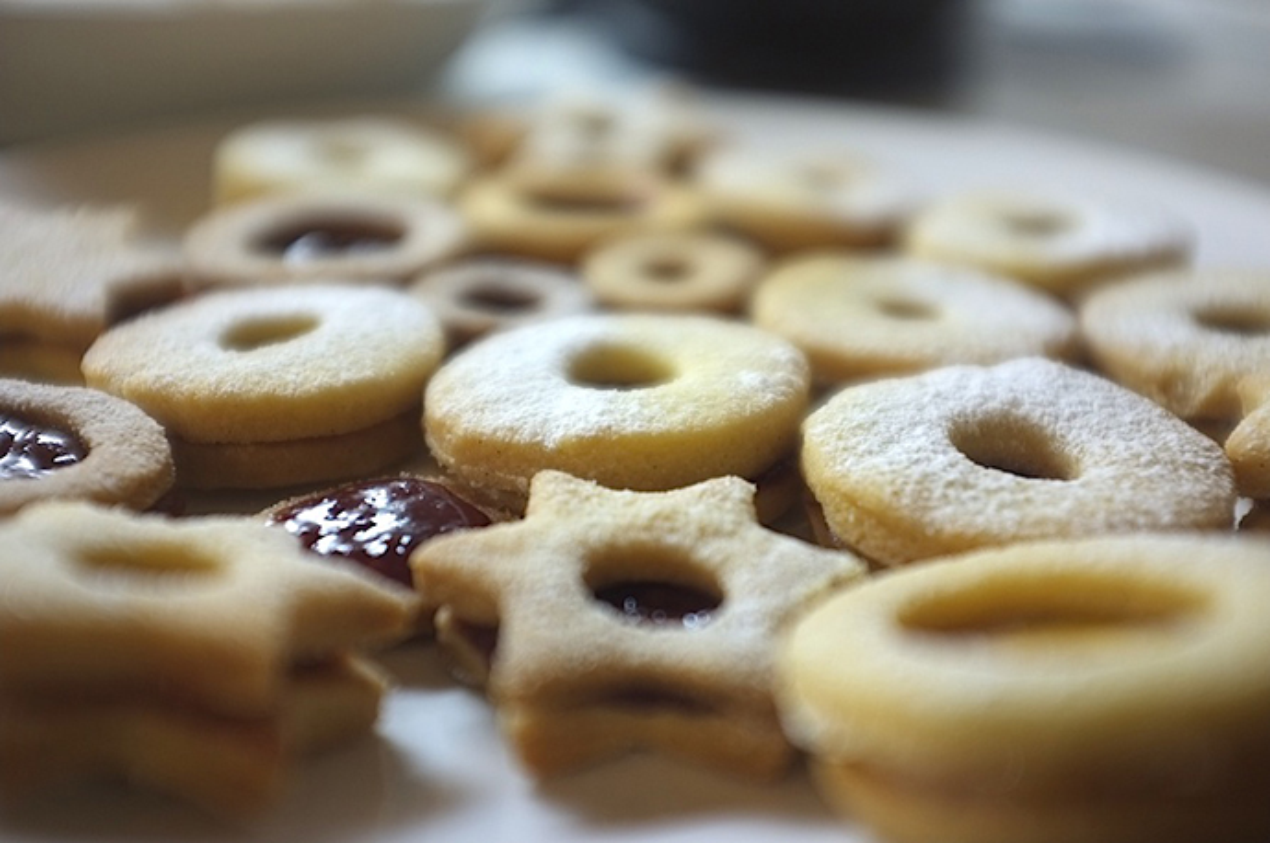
wondering how long the ring-shaped cookie at [1004, 461] is
Give it in centimeters.
4.9 cm.

wondering how long the shortbread cookie at [630, 623] is
Give it in centimeters.
4.7 cm.

Checking: how far is the ring-shaped cookie at [1004, 461] from the red jam filling at [378, 521]? Give it in centimeters.
7.6 cm.

Say the depth of the red jam filling at [378, 521]. Give it in centimeters.
25.2 cm.

Camera distance of the ring-shaped cookie at [1004, 461]? Give it in centimeters.
26.0 cm.

